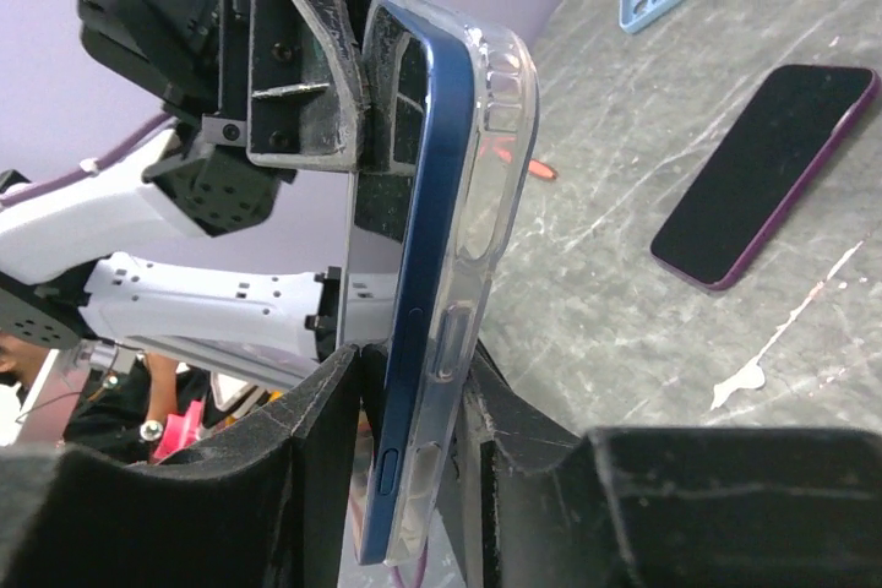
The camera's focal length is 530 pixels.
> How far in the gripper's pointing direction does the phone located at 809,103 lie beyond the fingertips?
8.2 in
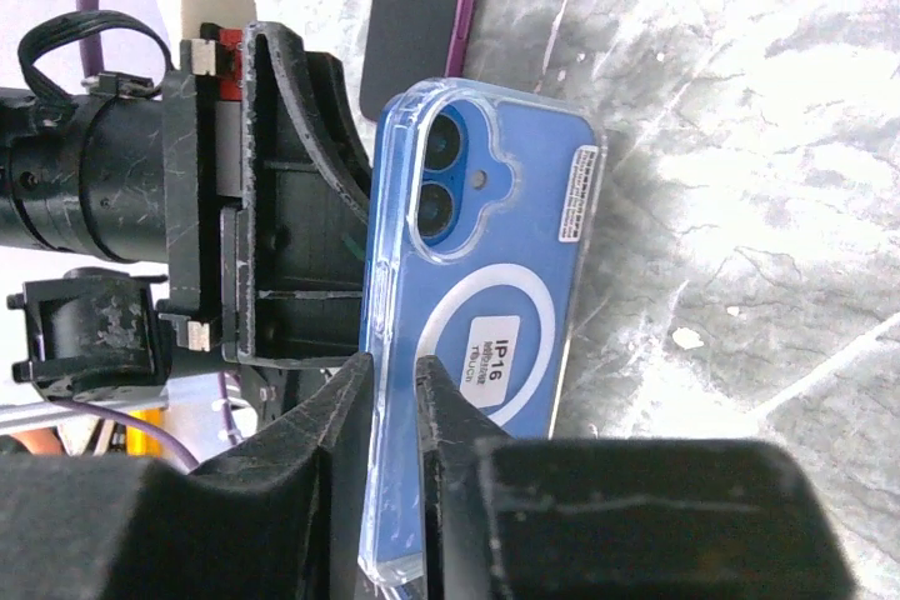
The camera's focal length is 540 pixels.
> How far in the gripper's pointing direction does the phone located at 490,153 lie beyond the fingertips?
1.5 in
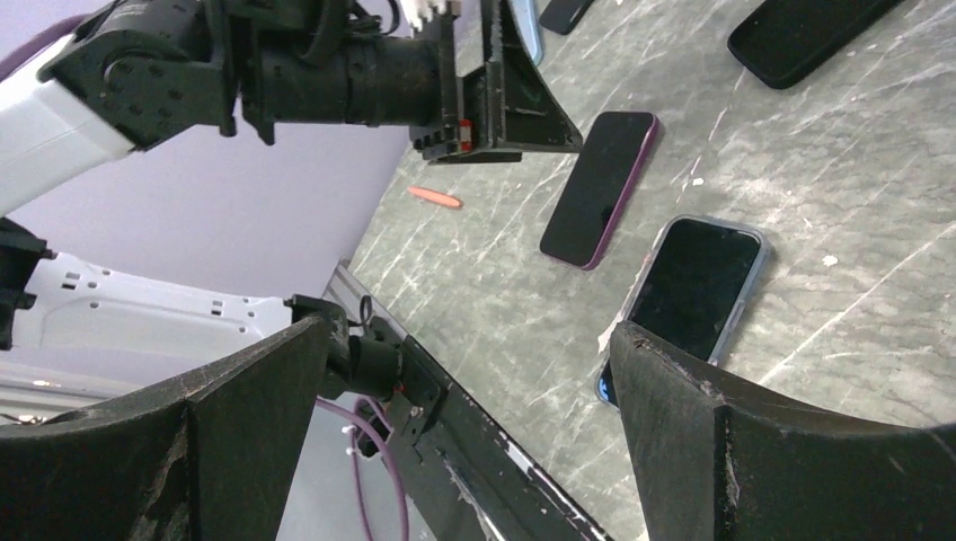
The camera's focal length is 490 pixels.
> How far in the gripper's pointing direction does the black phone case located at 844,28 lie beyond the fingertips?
9.8 in
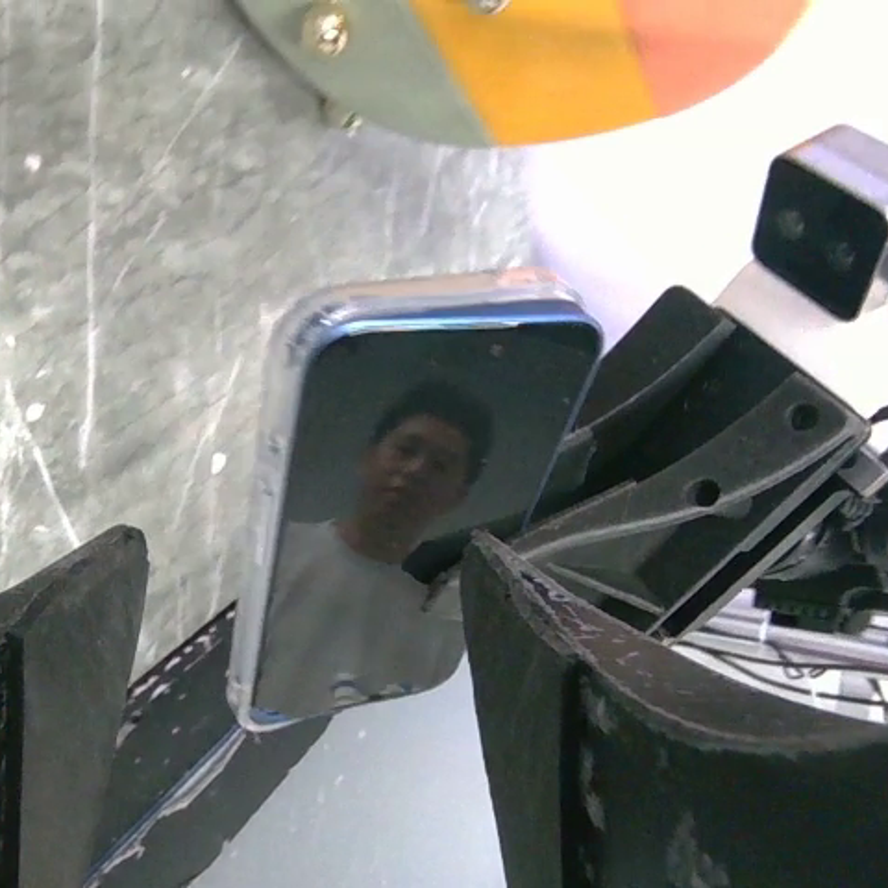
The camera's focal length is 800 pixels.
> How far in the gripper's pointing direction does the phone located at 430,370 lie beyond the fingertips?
1.2 in
